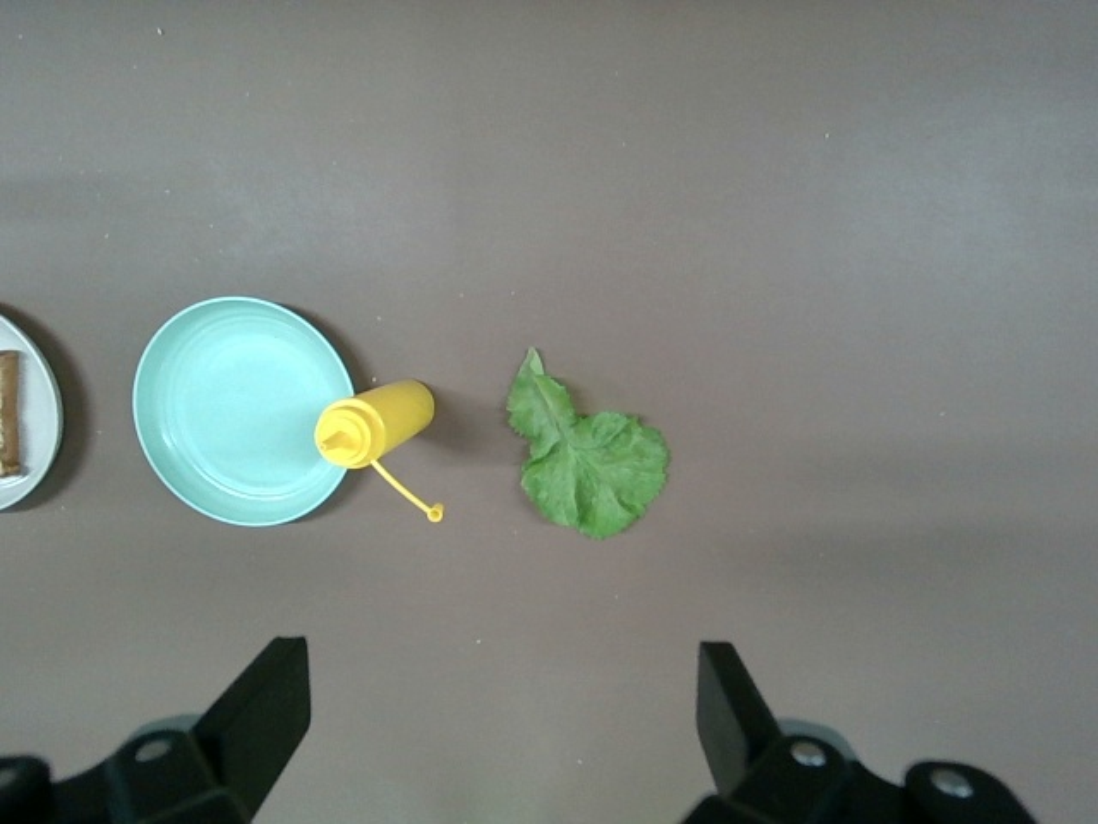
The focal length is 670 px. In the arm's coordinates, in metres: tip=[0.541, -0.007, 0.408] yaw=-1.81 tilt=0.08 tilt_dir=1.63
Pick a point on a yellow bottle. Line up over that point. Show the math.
Yellow bottle: at (376, 423)
Where the gripper would land: (573, 420)
Gap right in the image ≈ -0.125 m
Gap up in the image ≈ 0.017 m
Image right, in the arm's axes = (cos(yaw), sin(yaw)) = (cos(-1.81), sin(-1.81)) = (-0.237, -0.972)
Image up, in the arm's axes = (-sin(yaw), cos(yaw)) = (0.972, -0.237)
Move = gap right · image right + gap up · image up = -0.125 · (-0.237, -0.972) + 0.017 · (0.972, -0.237) = (0.046, 0.117) m
Goal = tip + move = (0.541, -0.007) + (0.046, 0.117) = (0.587, 0.110) m
Distance to move = √(0.046² + 0.117²) = 0.126 m
Lined up before moving (within 0.02 m)? 0.126 ≥ 0.02, so no
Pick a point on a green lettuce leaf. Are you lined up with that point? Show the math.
Green lettuce leaf: at (584, 454)
Where the gripper would land: (573, 420)
Gap right in the image ≈ 0.009 m
Gap up in the image ≈ -0.029 m
Image right, in the arm's axes = (cos(yaw), sin(yaw)) = (cos(-1.81), sin(-1.81)) = (-0.237, -0.972)
Image up, in the arm's axes = (-sin(yaw), cos(yaw)) = (0.972, -0.237)
Move = gap right · image right + gap up · image up = 0.009 · (-0.237, -0.972) + (-0.029) · (0.972, -0.237) = (-0.030, -0.002) m
Goal = tip + move = (0.541, -0.007) + (-0.030, -0.002) = (0.511, -0.009) m
Distance to move = √((-0.030)² + (-0.002)²) = 0.030 m
Lined up (within 0.02 m)? 0.030 ≥ 0.02, so no
